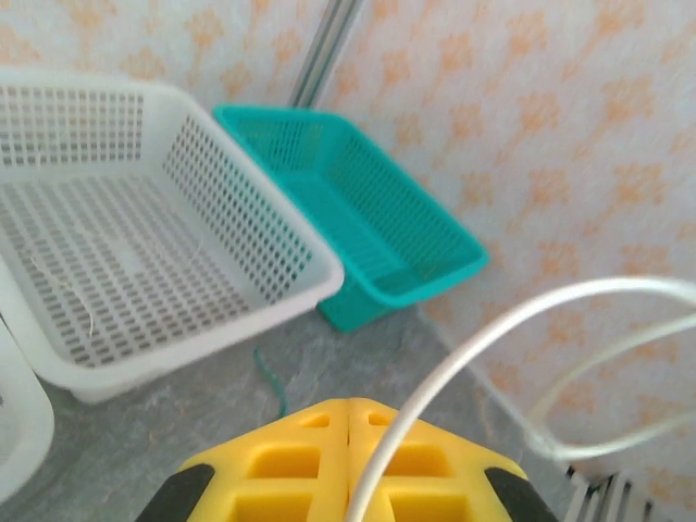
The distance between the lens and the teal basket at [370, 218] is 27.1 inches.
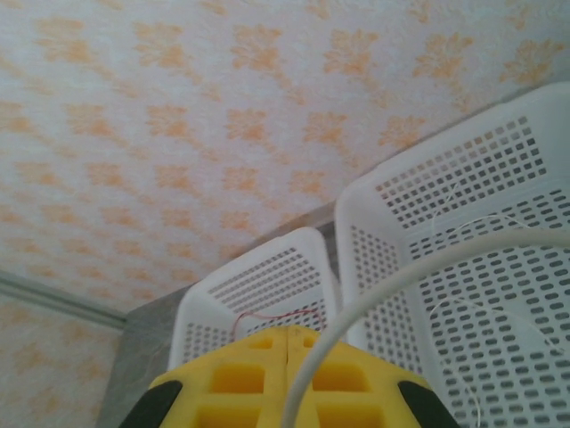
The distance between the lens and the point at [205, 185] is 19.6 inches.
